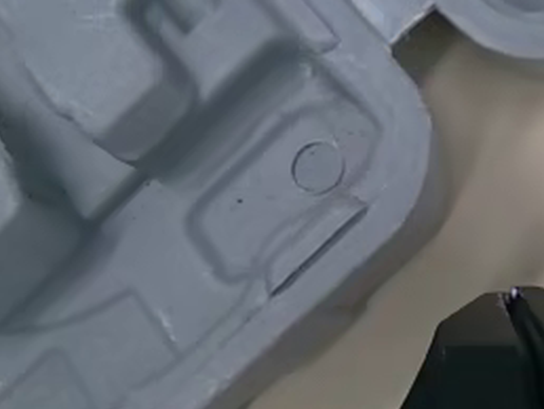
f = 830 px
Prompt: Does the point at (389, 72) fall at a range of less than 30 cm from the camera? Yes or no?
Response: Yes.

Prompt: Does the point at (363, 32) fall at a range of less than 27 cm from the camera? Yes or no?
Response: Yes.

Prompt: Does the point at (72, 393) fall at a range of less than 5.2 cm from the camera? Yes or no?
Response: No.

Prompt: Does the point at (490, 201) fall at a range of less than 8 cm from the camera? Yes or no?
Response: No.

Prompt: Does the point at (108, 351) fall at a range of less than 9 cm from the camera? Yes or no?
Response: No.

